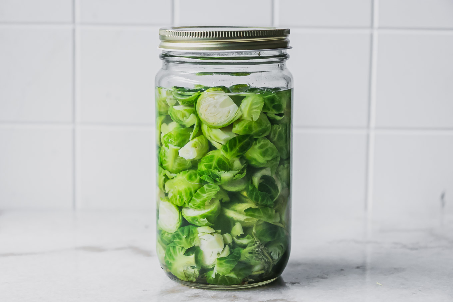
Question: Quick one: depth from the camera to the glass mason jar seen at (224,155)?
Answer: About 50.7 centimeters

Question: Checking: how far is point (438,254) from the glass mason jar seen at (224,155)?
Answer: About 23.0 centimeters

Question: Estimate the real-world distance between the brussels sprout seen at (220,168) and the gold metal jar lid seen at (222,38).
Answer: About 8.8 centimeters

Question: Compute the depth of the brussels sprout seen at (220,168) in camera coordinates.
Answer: About 50.9 centimeters

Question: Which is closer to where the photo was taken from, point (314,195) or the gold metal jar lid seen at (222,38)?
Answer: The gold metal jar lid seen at (222,38)

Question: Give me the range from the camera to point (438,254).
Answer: About 62.6 centimeters

